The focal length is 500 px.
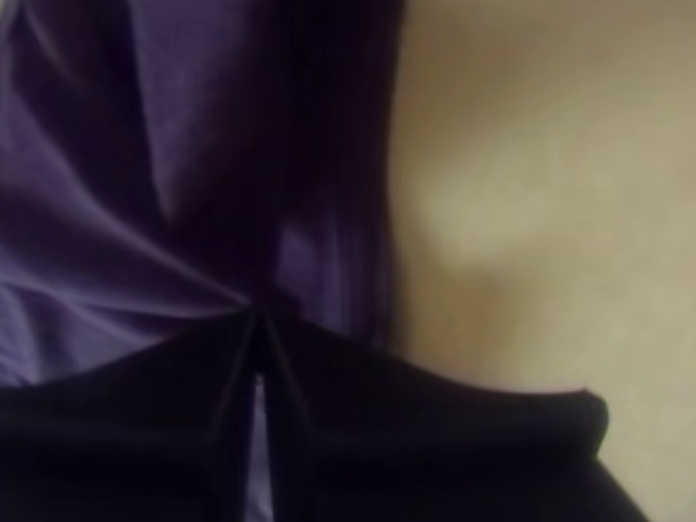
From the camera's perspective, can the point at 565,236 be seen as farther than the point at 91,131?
No

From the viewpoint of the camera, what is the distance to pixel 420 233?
0.444 feet

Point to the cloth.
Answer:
[179, 122]

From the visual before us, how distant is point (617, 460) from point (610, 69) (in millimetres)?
125

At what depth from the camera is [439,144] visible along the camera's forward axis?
4.88 inches

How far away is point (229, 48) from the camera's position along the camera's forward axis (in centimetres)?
12.6

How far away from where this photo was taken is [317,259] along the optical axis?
0.473 ft

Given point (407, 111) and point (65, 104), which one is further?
point (65, 104)

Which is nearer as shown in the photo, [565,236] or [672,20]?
[672,20]

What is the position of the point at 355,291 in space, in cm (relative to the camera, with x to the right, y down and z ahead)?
(0.2, 0.8, 13.8)

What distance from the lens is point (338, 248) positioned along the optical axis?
14.1 centimetres

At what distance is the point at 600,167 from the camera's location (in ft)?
0.369

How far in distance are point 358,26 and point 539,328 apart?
0.097 metres

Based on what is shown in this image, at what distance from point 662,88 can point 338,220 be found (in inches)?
3.80

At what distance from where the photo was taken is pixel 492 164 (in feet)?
0.398

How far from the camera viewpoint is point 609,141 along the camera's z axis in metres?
0.109

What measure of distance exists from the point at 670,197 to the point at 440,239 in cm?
6.6

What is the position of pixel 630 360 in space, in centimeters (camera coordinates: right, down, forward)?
(8.5, 3.2, 12.9)
